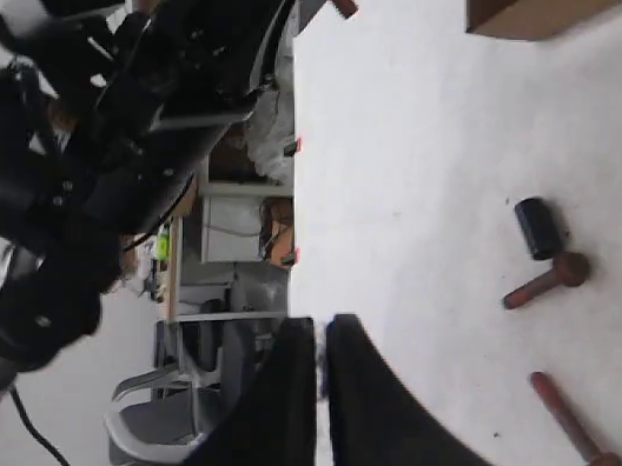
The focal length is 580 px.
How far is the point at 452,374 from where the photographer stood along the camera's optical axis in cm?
45.7

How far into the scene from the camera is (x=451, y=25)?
1.552 ft

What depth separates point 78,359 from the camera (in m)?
3.409

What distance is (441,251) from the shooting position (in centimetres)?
47.7

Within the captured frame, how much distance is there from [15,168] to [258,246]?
2326 mm

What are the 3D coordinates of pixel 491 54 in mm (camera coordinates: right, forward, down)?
(133, 418, -131)

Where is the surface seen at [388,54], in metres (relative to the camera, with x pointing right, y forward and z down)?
(0.080, 0.591, -0.185)

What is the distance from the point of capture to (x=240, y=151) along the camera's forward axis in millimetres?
2602

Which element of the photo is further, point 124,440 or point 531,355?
point 124,440

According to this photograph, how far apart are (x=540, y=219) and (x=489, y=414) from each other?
148 mm

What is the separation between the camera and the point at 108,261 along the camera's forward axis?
0.343 m

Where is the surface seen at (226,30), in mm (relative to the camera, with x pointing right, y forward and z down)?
(-42, 281, -101)

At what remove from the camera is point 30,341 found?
1.143 ft

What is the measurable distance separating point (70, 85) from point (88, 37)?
0.090 feet

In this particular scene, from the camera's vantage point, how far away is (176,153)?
0.315 metres

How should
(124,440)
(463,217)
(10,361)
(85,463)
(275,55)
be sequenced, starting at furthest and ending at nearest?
(85,463), (124,440), (463,217), (10,361), (275,55)

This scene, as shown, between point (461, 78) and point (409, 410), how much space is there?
41.2 centimetres

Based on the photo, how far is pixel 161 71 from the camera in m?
0.285

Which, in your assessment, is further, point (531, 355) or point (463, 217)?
point (463, 217)

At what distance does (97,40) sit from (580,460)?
0.350 metres

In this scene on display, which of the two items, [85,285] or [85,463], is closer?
[85,285]

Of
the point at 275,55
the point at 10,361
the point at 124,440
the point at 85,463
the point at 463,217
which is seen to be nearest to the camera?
the point at 275,55

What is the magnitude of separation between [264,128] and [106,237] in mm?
2275
